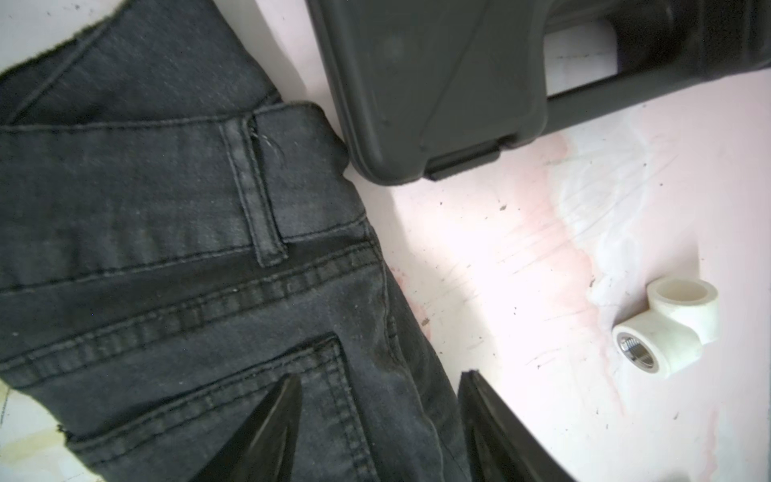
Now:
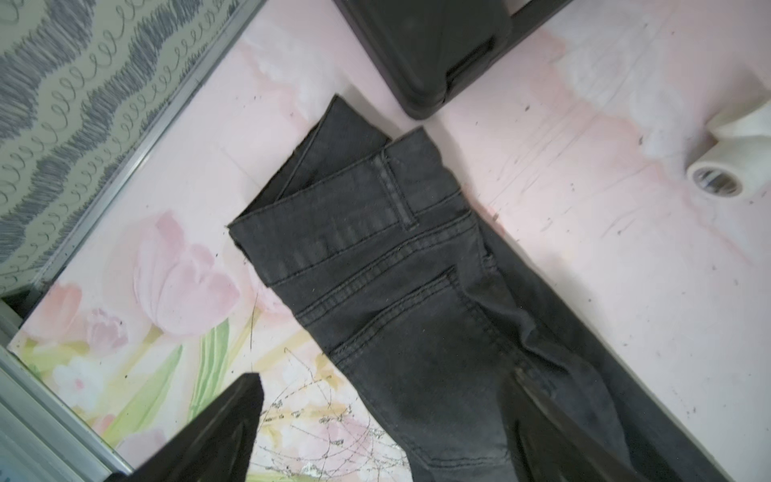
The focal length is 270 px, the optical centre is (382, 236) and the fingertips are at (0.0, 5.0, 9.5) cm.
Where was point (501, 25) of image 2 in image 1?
[529, 123]
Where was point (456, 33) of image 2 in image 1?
[465, 106]
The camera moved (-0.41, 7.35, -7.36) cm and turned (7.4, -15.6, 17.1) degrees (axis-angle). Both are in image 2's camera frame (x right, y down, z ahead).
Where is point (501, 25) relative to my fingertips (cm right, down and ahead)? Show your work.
Same point in image 1: (529, 123)
Lens distortion: small
Without the rotation = (529, 123) rotated by (-7.4, 15.6, -17.1) degrees = (585, 91)
Disparity in x = 585 - 501 = 84 px
Pixels from centre = 585 - 382 = 203 px
Depth = (focal length * move right - pixels from centre * move ahead) / disparity = (270 * (-0.41) - 203 * (-7.36)) / 84 = (-110.7 - (-1494.08)) / 84 = 1383.38 / 84 = 16.5 cm
Right of the camera ~ 7.3 cm
Down from the camera ~ -12.1 cm
Offset = (right, down, depth) - fingertips = (7.3, -12.1, 16.5) - (0.0, 5.0, 9.5) = (7.3, -17.1, 7.0) cm
Would closing now pinch that exact spot? no
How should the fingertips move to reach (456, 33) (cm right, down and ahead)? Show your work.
Same point in image 1: (465, 106)
Lens distortion: small, but non-square pixels can throw off triangulation
Depth ~ 16.1 cm
Right of the camera ~ 4.5 cm
Down from the camera ~ -11.3 cm
Offset = (right, down, depth) - fingertips = (4.5, -11.3, 16.1) - (0.0, 5.0, 9.5) = (4.5, -16.3, 6.6) cm
Would closing now pinch that exact spot? no
